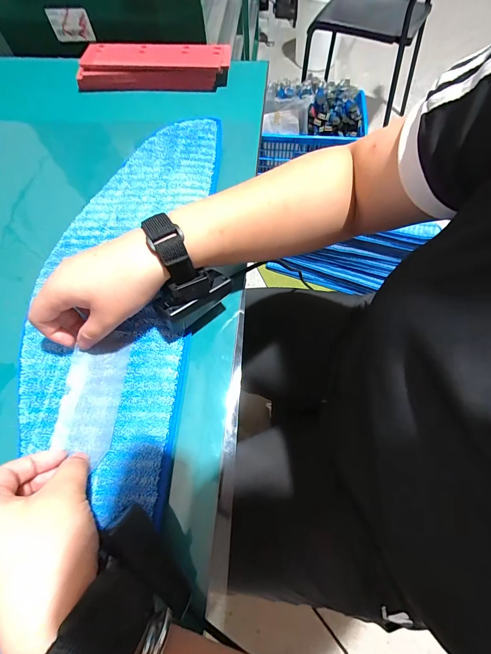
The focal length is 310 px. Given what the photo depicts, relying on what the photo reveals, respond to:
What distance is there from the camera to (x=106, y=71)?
482 millimetres

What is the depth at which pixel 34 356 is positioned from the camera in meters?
0.287

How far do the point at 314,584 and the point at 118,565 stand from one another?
0.921 ft

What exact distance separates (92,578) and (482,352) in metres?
0.253

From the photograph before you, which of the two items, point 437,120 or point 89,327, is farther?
point 89,327

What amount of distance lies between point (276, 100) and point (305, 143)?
193mm

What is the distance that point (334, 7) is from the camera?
1412mm

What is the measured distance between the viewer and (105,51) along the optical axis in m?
0.490

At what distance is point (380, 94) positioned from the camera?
183.0cm

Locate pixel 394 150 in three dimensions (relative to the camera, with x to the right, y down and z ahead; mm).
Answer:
(116, -138, 238)

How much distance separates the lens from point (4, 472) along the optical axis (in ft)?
0.681

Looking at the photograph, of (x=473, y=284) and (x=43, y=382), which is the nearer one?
(x=473, y=284)

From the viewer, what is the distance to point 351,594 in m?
0.349

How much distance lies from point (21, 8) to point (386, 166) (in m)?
0.752

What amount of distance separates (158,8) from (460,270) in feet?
2.413

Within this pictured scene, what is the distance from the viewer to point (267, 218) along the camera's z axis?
0.265 m

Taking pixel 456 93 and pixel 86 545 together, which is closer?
pixel 86 545

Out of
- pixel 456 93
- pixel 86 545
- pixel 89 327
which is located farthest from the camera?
pixel 89 327

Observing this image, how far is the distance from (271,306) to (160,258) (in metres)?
0.283

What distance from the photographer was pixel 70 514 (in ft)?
0.580

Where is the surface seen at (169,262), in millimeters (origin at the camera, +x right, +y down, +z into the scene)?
(-59, -50, 239)

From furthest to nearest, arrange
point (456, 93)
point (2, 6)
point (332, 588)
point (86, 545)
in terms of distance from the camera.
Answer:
point (2, 6), point (332, 588), point (456, 93), point (86, 545)

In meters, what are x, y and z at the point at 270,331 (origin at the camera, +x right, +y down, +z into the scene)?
(0.037, 0.006, 0.462)
